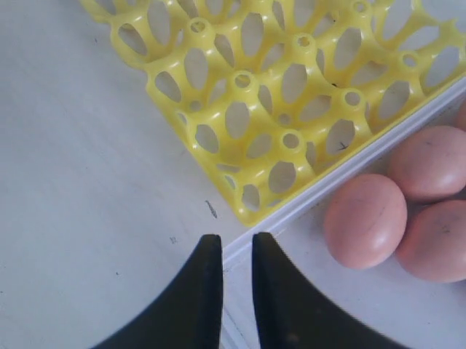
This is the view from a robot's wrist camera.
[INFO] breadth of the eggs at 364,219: 46 mm
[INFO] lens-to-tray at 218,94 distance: 256 mm
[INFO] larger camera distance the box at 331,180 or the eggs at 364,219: the box
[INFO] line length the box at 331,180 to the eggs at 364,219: 41 mm
